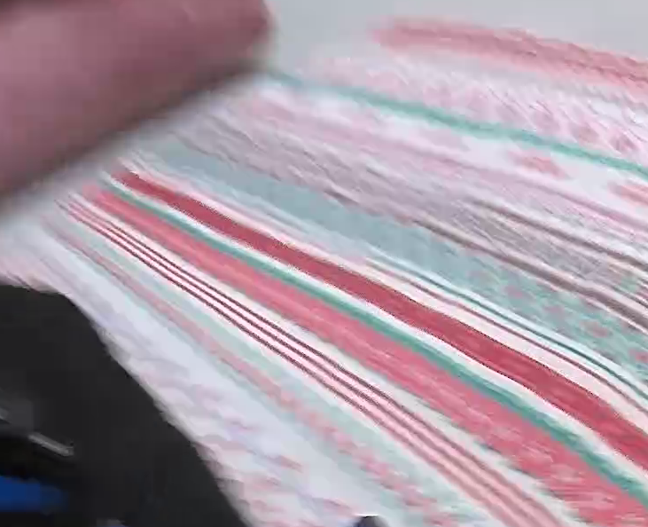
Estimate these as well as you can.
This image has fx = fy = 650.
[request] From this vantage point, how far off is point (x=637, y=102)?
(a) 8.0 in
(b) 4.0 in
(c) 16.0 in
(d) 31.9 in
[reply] c
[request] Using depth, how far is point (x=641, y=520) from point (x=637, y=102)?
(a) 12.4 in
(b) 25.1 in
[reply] a
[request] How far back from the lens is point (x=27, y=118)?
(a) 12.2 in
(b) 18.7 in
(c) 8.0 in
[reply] b
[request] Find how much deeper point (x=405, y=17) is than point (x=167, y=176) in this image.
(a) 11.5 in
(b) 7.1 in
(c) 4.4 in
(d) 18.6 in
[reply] b
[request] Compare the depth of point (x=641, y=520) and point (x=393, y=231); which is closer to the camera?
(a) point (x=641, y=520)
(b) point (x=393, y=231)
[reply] a
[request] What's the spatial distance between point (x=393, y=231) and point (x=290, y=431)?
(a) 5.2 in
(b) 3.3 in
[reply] a
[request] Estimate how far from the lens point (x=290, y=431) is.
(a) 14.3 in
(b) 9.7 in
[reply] b
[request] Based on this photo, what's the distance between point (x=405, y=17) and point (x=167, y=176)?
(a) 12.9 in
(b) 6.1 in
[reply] a
